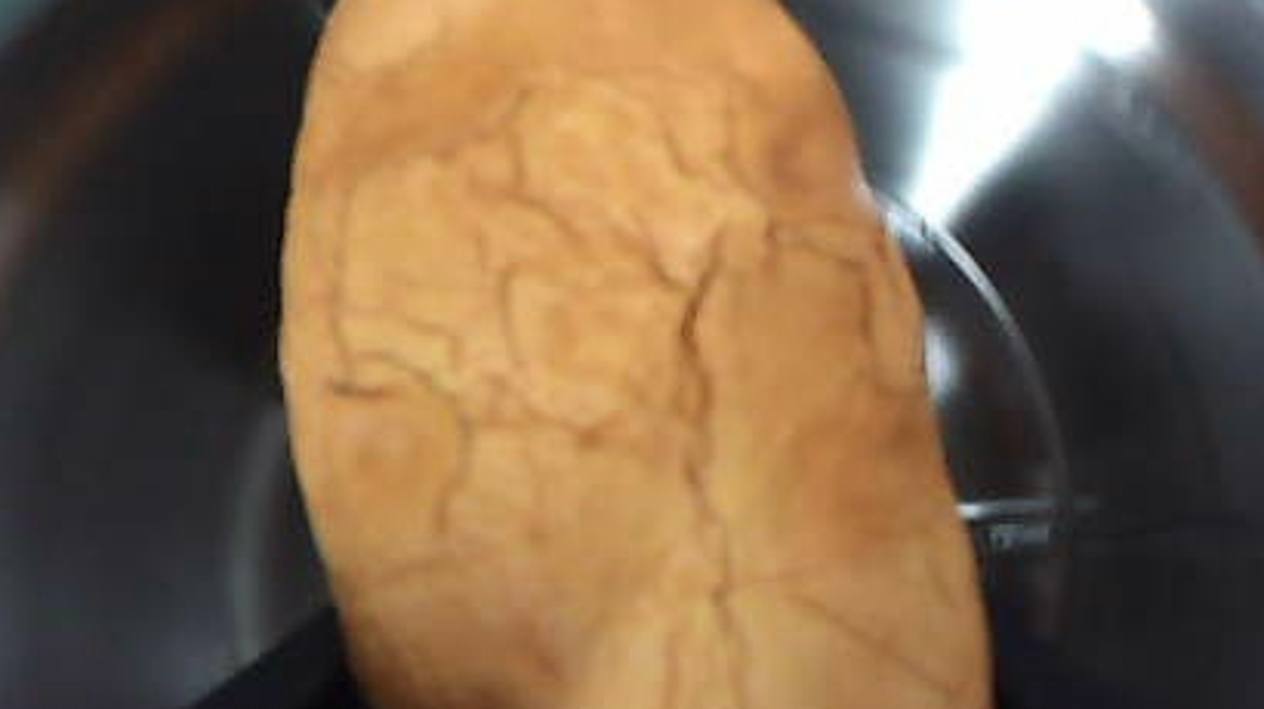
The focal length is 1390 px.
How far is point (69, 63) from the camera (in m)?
0.147
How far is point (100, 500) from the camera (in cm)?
15.6
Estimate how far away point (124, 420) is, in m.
0.158
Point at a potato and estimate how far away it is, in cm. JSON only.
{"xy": [630, 467], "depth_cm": 9.6}
